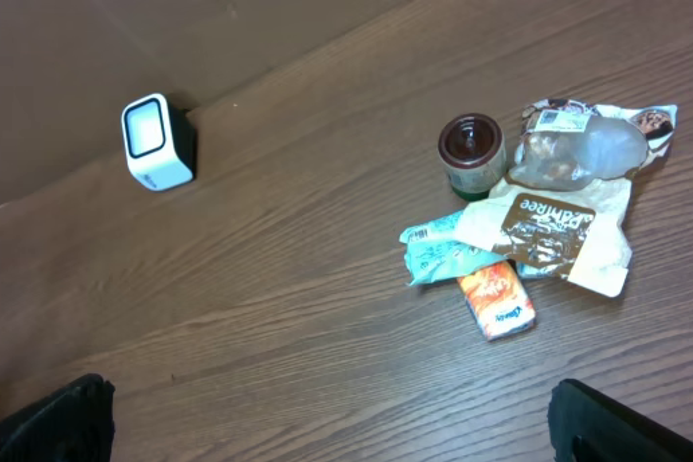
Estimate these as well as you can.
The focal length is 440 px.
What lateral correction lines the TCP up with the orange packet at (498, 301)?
Right: 15.3 cm

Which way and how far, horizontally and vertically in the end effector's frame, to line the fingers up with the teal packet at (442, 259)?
Right: 10.3 cm, down: 13.6 cm

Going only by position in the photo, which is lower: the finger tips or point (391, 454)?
Point (391, 454)

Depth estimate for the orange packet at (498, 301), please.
Around 42.9 cm

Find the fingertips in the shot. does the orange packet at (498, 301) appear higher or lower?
Higher

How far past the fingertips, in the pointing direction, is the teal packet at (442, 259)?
Around 33.4 cm

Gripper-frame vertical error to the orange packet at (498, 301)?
Down: 16.2 cm

